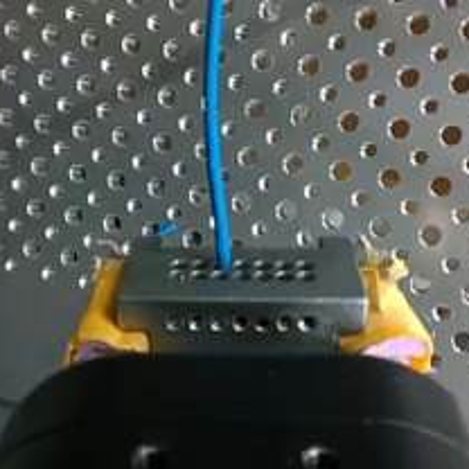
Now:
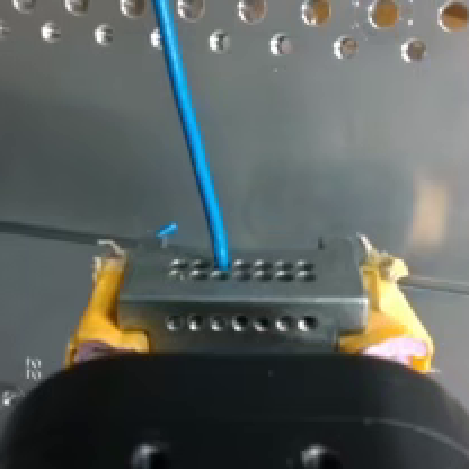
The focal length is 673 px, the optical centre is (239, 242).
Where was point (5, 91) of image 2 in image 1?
hidden
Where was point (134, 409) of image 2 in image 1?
on the gripper
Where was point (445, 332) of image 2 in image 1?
out of view
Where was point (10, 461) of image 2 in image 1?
on the gripper
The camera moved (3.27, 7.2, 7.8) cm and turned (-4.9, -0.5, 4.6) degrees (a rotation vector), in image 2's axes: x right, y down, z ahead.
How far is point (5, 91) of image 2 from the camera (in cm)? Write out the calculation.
Same point in image 1: hidden, so can't triangulate
Depth ≈ 24.1 cm
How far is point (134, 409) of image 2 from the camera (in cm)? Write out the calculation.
Same point in image 1: it moves with the camera, so can't triangulate
Depth ≈ 8.0 cm
